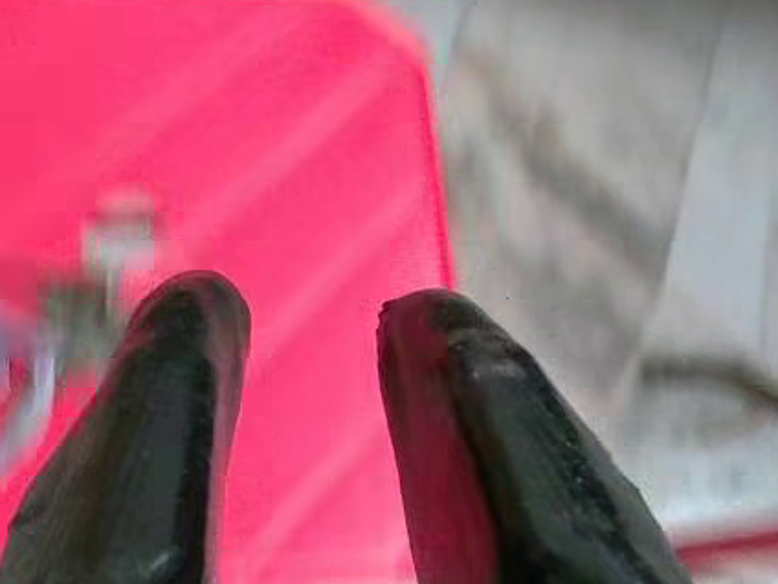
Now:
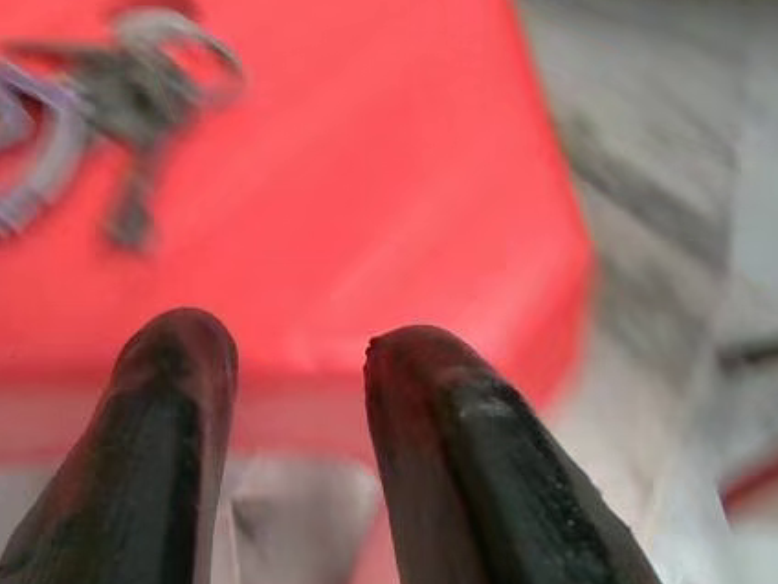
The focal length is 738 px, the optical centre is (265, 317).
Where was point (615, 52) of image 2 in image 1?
[587, 46]
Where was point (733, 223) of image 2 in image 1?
[675, 233]
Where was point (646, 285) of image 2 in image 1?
[587, 294]
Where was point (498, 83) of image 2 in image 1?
hidden
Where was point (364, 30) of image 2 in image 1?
[313, 254]
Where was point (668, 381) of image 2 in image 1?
[595, 389]
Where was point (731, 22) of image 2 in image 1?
[704, 18]
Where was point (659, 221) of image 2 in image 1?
[607, 229]
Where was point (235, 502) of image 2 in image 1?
hidden
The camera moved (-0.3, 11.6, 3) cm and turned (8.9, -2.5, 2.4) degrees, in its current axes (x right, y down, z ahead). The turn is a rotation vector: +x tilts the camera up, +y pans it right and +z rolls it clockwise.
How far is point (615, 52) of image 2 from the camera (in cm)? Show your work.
In image 1: (587, 46)
Lens distortion: small
With the camera's turn undone = (587, 46) rotated by (-8.9, 2.5, -2.4) degrees = (602, 153)
Shift in y = 153 − 52 = 101 px
Pixels from centre = 153 − 317 = -164 px
Depth = (focal length × move down − pixels from centre × move ahead) ÷ shift = (738 × 11.6 − (-164) × 3) ÷ 101 = (8560.8 − (-492)) ÷ 101 = 9052.8 ÷ 101 = 89.6 cm
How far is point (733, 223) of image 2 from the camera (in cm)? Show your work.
In image 1: (675, 233)
Lens distortion: small
With the camera's turn undone = (675, 233) rotated by (-8.9, 2.5, -2.4) degrees = (713, 329)
Shift in y = 329 − 223 = 106 px
Pixels from centre = 329 − 317 = 12 px
Depth = (focal length × move down − pixels from centre × move ahead) ÷ shift = (738 × 11.6 − 12 × 3) ÷ 106 = (8560.8 − 36) ÷ 106 = 8524.8 ÷ 106 = 80.4 cm
